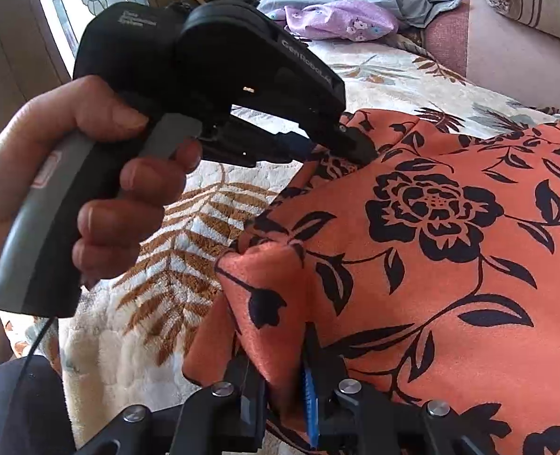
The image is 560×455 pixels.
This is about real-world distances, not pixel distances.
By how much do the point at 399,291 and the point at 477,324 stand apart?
3.9cm

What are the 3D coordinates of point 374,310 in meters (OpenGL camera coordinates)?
(0.040, -0.035, -0.113)

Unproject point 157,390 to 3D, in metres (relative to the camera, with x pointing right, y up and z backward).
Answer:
(-0.072, -0.093, -0.136)

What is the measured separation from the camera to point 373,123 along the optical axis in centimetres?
21.4

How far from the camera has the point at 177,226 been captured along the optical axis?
21.9 cm

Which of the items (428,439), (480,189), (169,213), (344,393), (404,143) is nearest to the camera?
(428,439)

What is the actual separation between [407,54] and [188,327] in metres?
0.582

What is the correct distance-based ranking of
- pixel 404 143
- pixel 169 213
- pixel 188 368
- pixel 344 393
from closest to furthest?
pixel 344 393 → pixel 188 368 → pixel 404 143 → pixel 169 213

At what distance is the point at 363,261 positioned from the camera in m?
0.129

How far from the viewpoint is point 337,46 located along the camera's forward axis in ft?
1.641

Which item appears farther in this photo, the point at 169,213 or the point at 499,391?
the point at 169,213

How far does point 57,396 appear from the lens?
13.2 centimetres

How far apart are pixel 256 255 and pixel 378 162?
0.122m

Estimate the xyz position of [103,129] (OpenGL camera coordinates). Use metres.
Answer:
(-0.066, 0.038, -0.090)

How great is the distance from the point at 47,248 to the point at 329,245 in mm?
124

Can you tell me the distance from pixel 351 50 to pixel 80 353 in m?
0.618

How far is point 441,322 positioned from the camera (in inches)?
3.92

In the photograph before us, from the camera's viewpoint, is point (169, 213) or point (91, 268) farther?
point (169, 213)

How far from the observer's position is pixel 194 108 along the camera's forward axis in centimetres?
12.1

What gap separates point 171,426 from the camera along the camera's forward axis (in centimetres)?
6.0

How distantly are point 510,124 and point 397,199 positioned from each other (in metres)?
0.333

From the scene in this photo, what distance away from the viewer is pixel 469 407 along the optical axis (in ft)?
0.243

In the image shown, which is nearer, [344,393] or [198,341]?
[344,393]
